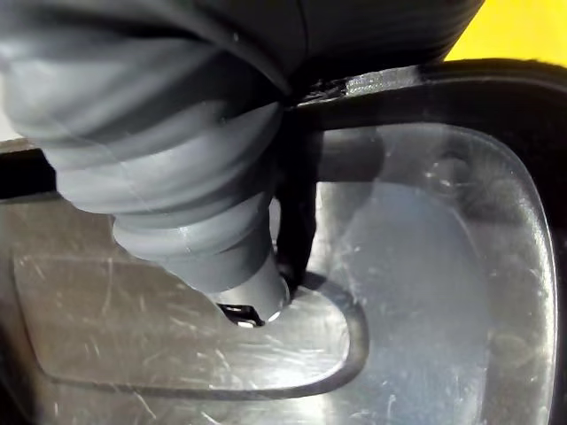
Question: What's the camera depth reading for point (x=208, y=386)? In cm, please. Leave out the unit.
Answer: 17.8

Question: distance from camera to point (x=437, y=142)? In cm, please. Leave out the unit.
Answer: 9.7

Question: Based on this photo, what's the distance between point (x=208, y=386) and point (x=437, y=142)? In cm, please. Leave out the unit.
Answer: 19.0

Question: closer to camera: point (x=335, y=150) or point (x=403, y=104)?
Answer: point (x=403, y=104)

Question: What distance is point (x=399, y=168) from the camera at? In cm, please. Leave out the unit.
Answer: 10.9

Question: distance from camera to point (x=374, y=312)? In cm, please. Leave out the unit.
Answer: 12.7

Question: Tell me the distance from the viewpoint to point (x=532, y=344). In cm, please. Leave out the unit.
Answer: 10.0

